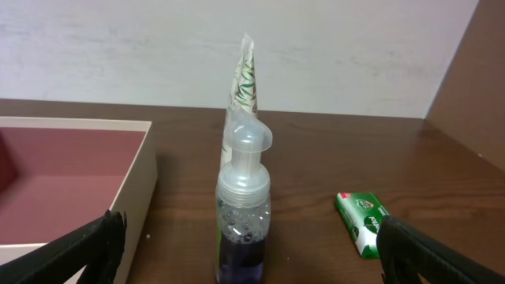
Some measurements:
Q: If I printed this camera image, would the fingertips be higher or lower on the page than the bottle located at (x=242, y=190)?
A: Lower.
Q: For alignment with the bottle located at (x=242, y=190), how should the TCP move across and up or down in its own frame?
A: 6 millimetres left and 38 millimetres down.
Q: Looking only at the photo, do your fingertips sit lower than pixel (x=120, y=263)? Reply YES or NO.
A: NO.
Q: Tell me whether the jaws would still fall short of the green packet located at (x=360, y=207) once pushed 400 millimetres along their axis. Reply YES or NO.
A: NO.
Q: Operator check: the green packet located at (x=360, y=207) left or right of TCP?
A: right
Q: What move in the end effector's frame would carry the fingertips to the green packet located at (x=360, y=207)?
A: 137 millimetres right, 139 millimetres down and 186 millimetres forward.
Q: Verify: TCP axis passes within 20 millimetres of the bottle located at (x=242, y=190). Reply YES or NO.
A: NO.
